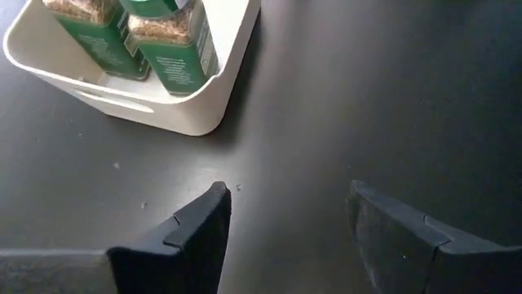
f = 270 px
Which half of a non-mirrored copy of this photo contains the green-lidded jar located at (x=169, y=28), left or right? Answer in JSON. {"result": "left"}
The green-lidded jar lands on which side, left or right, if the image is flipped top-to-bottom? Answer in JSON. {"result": "left"}
